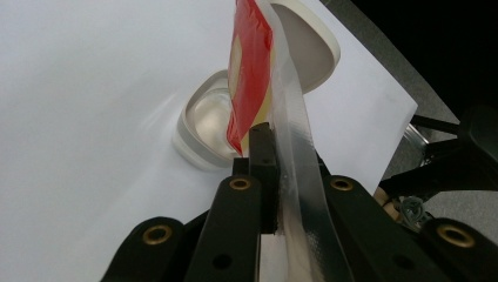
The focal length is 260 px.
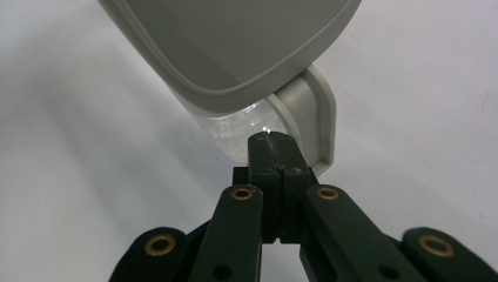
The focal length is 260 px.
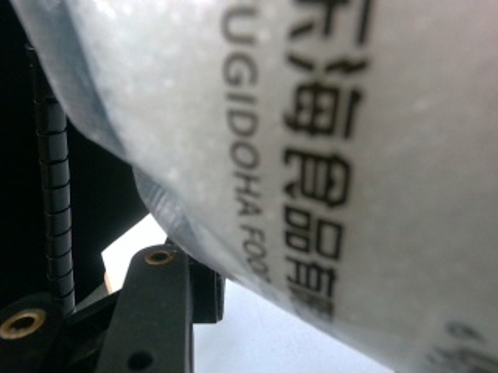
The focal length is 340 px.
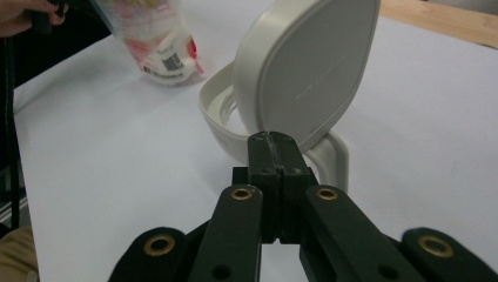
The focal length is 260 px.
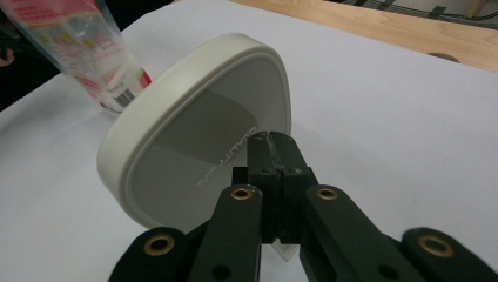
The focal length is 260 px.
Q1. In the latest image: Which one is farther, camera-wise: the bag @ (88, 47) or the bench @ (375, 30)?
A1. The bench

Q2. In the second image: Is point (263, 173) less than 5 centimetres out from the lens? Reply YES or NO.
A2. NO

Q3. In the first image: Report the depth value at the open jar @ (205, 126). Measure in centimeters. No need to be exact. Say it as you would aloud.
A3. Thirty-one centimetres

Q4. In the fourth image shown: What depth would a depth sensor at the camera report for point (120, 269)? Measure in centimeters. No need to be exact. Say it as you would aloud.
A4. Five centimetres

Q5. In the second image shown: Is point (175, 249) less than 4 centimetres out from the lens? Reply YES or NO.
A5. NO

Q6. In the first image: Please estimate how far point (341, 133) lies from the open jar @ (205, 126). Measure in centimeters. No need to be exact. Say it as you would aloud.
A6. Twenty-one centimetres

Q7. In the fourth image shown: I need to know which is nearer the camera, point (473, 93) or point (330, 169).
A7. Point (330, 169)

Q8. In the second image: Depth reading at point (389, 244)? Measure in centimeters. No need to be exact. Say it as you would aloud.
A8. Five centimetres

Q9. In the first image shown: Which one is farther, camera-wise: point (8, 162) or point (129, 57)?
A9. Point (129, 57)

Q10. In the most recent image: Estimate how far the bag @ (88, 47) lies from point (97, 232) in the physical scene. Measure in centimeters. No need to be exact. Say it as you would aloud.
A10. Nineteen centimetres

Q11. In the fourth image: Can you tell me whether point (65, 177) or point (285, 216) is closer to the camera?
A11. Point (285, 216)

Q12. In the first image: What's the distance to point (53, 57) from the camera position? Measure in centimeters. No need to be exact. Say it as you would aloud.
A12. Twenty-seven centimetres

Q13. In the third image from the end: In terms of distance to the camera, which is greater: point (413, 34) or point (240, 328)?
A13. Point (240, 328)

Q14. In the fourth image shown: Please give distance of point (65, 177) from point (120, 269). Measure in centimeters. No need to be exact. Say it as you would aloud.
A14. Thirty-four centimetres

